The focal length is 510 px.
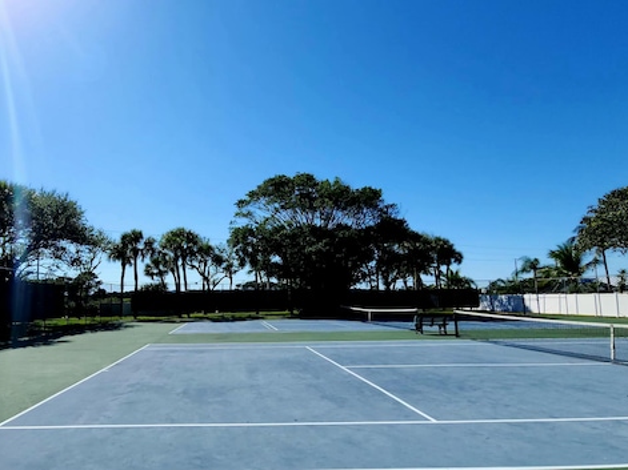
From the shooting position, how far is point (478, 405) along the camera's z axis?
7630 mm

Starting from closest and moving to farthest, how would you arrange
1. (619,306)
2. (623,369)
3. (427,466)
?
(427,466)
(623,369)
(619,306)

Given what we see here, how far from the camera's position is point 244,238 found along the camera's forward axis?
139 feet

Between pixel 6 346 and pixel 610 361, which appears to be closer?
pixel 610 361

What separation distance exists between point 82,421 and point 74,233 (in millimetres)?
27870

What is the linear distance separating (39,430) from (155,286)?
62.5 meters

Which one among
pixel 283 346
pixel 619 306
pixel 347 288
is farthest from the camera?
pixel 347 288

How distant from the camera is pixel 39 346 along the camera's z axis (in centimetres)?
1772

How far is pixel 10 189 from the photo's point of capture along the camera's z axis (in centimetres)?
2790

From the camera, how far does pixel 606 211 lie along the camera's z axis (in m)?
41.4

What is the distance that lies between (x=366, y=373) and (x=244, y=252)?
32596mm

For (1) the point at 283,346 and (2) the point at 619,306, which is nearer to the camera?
(1) the point at 283,346

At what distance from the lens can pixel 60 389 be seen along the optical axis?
8.96 meters

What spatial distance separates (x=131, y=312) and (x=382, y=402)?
39227 millimetres

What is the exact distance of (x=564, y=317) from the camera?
116 feet

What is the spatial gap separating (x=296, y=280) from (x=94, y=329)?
17.8 meters

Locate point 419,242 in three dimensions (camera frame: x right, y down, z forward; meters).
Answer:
(11.13, 0.86, 55.42)

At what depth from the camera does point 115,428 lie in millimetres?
6203

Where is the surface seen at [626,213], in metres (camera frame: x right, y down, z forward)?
(22.98, -1.57, 39.44)

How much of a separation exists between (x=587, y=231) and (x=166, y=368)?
3952cm

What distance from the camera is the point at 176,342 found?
18.5m

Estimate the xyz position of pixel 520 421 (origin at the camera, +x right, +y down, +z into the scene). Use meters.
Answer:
(2.61, 2.37, 6.69)

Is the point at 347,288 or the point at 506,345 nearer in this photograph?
the point at 506,345
